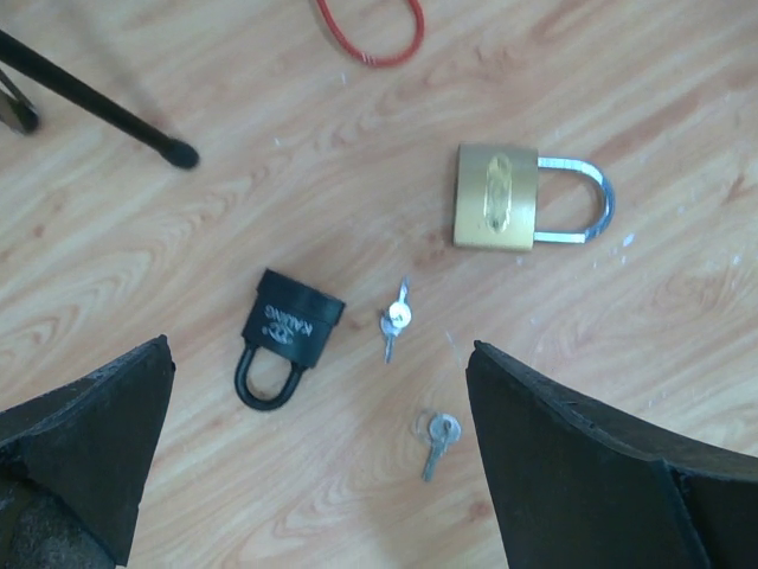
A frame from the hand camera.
The black lock is placed, relative to the padlock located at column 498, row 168, to the left in this shot.
Increasing the gripper's distance from the silver key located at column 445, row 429 requires a lateral move to the left.
The way the silver key must go, vertically in the frame, to land at the padlock is up.
